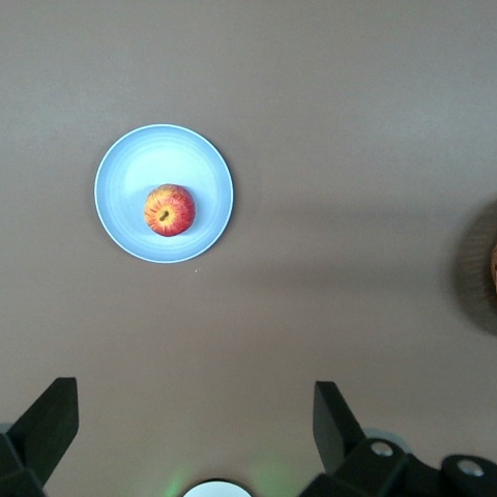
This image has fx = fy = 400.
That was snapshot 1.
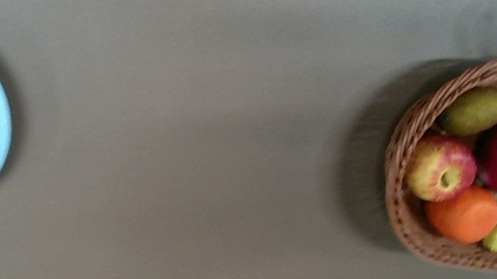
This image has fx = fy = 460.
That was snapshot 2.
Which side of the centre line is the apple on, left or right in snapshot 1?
left

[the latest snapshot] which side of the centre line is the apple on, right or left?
right

